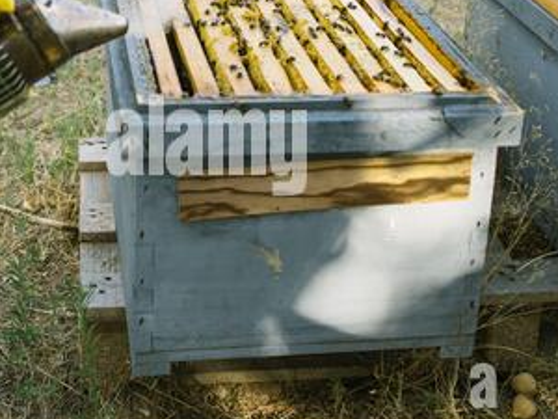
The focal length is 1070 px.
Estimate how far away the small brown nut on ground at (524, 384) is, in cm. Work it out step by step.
Endpoints: (511, 384), (537, 384)
Actual size ~ 7.3 cm
Size in the image = 537 - 511 = 26 px
Depth = focal length * actual size / size in the image = 1070 * 7.3 / 26 = 300.4 cm
